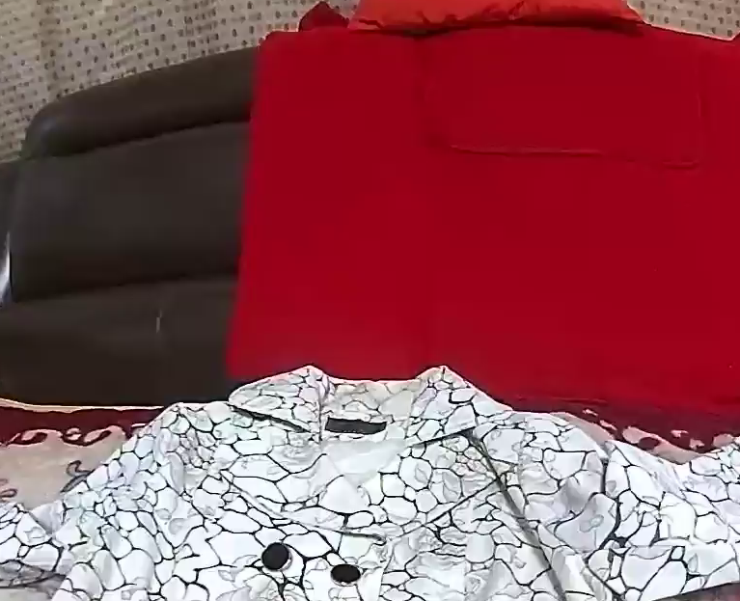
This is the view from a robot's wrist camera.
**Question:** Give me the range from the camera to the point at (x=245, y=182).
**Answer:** 830 mm

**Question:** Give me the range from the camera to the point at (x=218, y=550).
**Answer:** 456 mm

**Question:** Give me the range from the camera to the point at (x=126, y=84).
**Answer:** 923 mm

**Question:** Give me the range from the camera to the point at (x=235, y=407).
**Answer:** 610 mm

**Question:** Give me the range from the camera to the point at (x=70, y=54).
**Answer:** 1023 mm

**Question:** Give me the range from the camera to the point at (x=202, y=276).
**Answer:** 828 mm

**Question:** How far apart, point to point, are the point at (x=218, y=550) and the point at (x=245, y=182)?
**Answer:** 536 mm

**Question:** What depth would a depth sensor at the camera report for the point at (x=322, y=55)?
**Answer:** 855 mm

